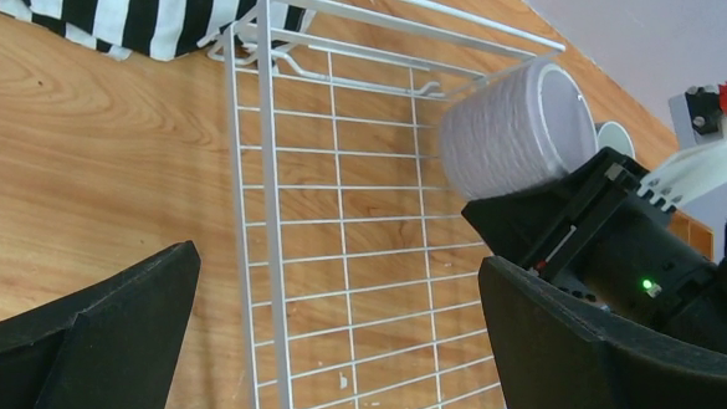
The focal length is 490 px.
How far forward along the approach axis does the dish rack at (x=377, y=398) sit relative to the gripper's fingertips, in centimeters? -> Looks like 6.0 centimeters.
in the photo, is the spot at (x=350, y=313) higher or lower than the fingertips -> In the photo, the spot at (x=350, y=313) appears lower than the fingertips.
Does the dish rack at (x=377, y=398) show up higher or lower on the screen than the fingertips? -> The dish rack at (x=377, y=398) is lower in the camera image.
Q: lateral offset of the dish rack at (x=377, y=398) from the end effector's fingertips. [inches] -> Approximately 1.3 inches to the right.
